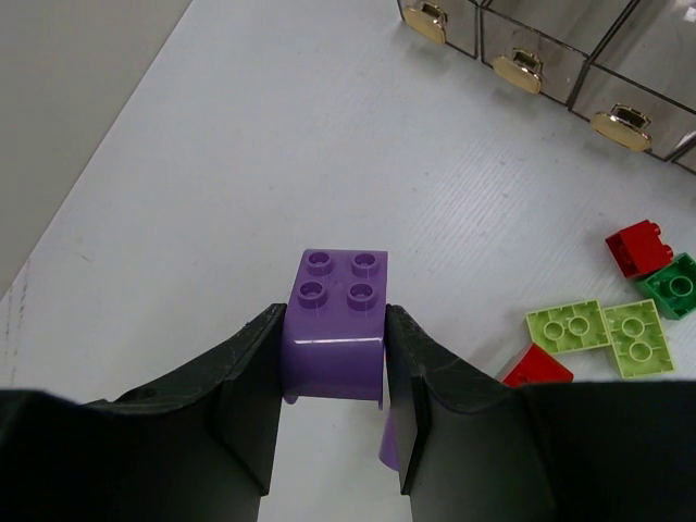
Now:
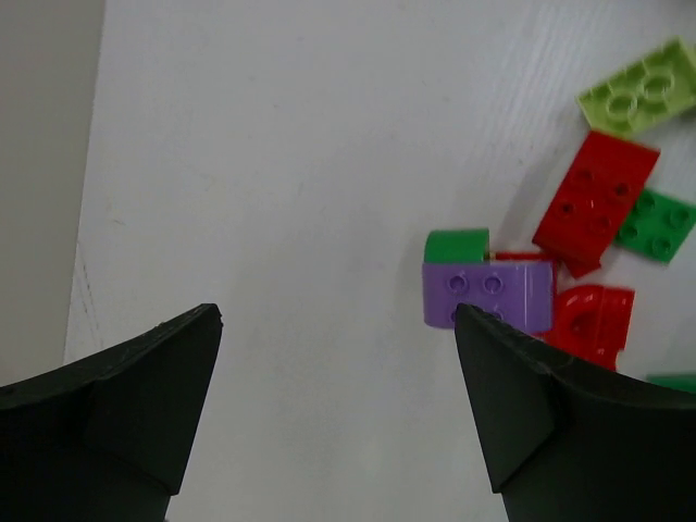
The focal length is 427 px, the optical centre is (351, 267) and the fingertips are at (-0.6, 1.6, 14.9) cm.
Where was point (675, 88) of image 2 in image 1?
[589, 331]
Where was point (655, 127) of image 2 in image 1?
[571, 352]
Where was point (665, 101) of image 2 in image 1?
[581, 337]
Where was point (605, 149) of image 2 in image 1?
[540, 361]
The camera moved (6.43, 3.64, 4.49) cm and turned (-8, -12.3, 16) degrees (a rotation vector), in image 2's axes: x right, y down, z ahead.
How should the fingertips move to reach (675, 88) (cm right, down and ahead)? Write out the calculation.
Same point in image 1: (589, 331)
Lens distortion: small
Without the rotation = (589, 331) rotated by (8, 12.3, -16) degrees = (728, 184)
Shift in y = 184 - 88 = 96 px
Pixels from centre = 184 - 267 = -83 px
Depth = (focal length * move down - pixels from centre * move ahead) / shift = (427 * 3.64 - (-83) * 4.49) / 96 = (1554.28 - (-372.67)) / 96 = 1926.95 / 96 = 20.1 cm
Right of the camera ~ 15.5 cm
Down from the camera ~ -8.5 cm
From the fingertips = (right, down, depth) - fingertips = (15.5, -8.5, 20.1) - (-0.6, 1.6, 14.9) = (16.1, -10.1, 5.2) cm
Would closing now pinch that exact spot? no
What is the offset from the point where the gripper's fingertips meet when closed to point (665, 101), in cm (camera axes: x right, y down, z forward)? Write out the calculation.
Same point in image 1: (581, 337)
Lens distortion: small
Without the rotation = (581, 337) rotated by (8, 12.3, -16) degrees = (719, 193)
Shift in y = 193 - 101 = 92 px
Pixels from centre = 193 - 267 = -74 px
Depth = (focal length * move down - pixels from centre * move ahead) / shift = (427 * 3.64 - (-74) * 4.49) / 92 = (1554.28 - (-332.26)) / 92 = 1886.54 / 92 = 20.5 cm
Right of the camera ~ 15.3 cm
Down from the camera ~ -8.0 cm
From the fingertips = (right, down, depth) - fingertips = (15.3, -8.0, 20.5) - (-0.6, 1.6, 14.9) = (15.9, -9.6, 5.6) cm
Would closing now pinch that exact spot? no
